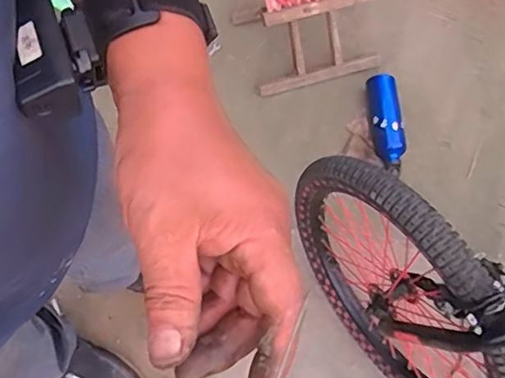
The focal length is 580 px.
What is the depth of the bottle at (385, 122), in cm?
135.7
